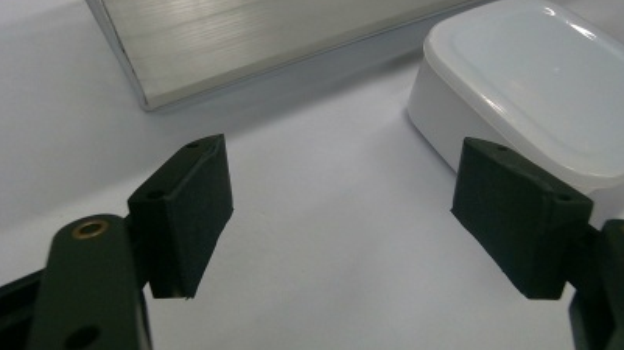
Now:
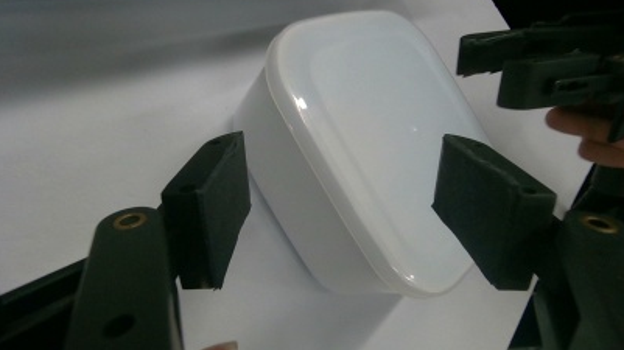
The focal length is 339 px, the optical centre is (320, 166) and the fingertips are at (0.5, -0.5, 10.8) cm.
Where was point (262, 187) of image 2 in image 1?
[437, 147]
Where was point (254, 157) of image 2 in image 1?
[426, 123]
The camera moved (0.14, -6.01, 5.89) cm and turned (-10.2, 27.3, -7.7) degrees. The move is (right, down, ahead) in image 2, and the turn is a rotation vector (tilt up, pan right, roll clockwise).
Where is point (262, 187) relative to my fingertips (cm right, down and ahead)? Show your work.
Match in image 1: (437, 147)
Lens distortion: small
Corrected for the turn = (437, 147) rotated by (10.2, -27.3, 7.7) degrees = (277, 91)
Disparity in y = 91 - 187 = -96 px
Pixels from centre = 91 - 166 = -75 px
Depth = (focal length × move down - pixels from centre × move ahead) / disparity = (339 × (-6.01) - (-75) × 5.89) / (-96) = (-2037.39 - (-441.75)) / (-96) = -1595.64 / (-96) = 16.6 cm
Right of the camera = (x - centre x) × depth / focal length = (262 - 320) × 16.6 / 339 = -2.8 cm
Down from the camera = (y - centre y) × depth / focal length = (187 - 166) × 16.6 / 339 = 1.0 cm
Offset = (right, down, depth) - fingertips = (-2.8, 1.0, 16.6) - (0.5, -0.5, 10.8) = (-3.3, 1.5, 5.8) cm
Between the fingers? no
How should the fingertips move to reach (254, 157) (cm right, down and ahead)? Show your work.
Match in image 1: (426, 123)
Lens distortion: small
Corrected for the turn = (426, 123) rotated by (10.2, -27.3, 7.7) degrees = (270, 65)
Disparity in y = 65 - 157 = -92 px
Pixels from centre = 65 - 166 = -101 px
Depth = (focal length × move down - pixels from centre × move ahead) / disparity = (339 × (-6.01) - (-101) × 5.89) / (-92) = (-2037.39 - (-594.89)) / (-92) = -1442.5 / (-92) = 15.7 cm
Right of the camera = (x - centre x) × depth / focal length = (254 - 320) × 15.7 / 339 = -3.1 cm
Down from the camera = (y - centre y) × depth / focal length = (157 - 166) × 15.7 / 339 = -0.4 cm
Offset = (right, down, depth) - fingertips = (-3.1, -0.4, 15.7) - (0.5, -0.5, 10.8) = (-3.6, 0.1, 4.9) cm
Between the fingers? no
